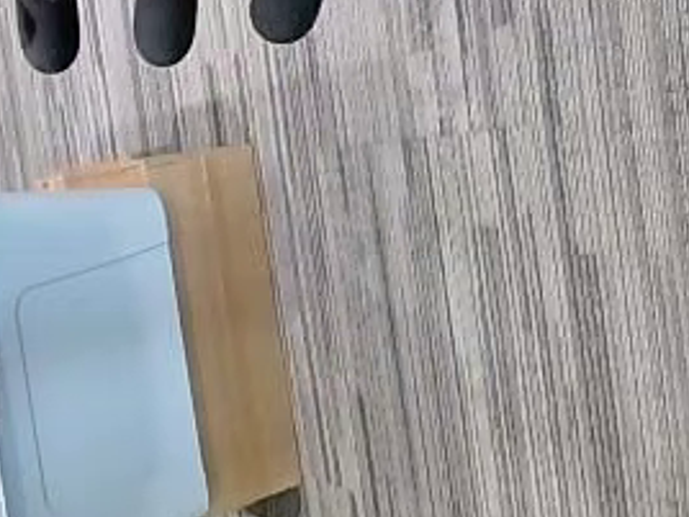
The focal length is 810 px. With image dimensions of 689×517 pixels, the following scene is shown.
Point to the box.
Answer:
(78, 415)

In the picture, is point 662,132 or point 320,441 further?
point 320,441

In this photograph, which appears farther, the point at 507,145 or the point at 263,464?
the point at 263,464

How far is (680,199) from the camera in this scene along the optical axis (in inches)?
25.85

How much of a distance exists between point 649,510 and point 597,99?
1.064 feet

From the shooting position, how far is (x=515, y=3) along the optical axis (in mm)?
690

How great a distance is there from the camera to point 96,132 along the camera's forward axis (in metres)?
1.182

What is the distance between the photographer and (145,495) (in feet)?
2.759

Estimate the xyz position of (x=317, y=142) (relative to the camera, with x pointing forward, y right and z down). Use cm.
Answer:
(87.5, -2.8, -12.2)

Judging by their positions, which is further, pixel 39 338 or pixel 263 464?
pixel 263 464

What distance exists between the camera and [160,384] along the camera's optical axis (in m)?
0.854

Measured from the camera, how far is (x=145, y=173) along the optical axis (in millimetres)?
848

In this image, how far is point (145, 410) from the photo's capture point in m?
0.839

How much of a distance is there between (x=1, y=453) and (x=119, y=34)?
1.975 feet

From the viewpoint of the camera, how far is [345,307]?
91.5 cm

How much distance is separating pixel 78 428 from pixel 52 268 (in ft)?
0.520

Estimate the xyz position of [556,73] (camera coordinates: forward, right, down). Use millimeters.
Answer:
(684, 158, -145)

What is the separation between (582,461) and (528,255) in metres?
0.174
